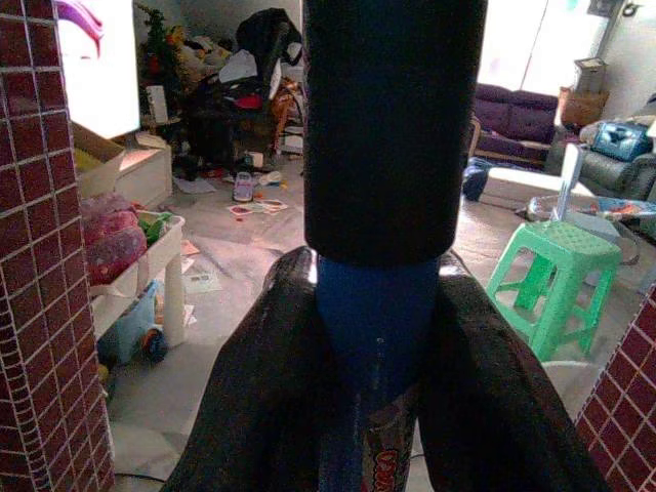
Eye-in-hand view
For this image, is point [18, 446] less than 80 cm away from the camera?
Yes
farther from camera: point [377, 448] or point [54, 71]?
point [54, 71]
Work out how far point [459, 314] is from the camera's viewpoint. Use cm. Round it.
7
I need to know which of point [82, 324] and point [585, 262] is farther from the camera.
point [585, 262]
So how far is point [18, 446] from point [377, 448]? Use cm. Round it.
68
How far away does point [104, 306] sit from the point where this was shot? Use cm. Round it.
81
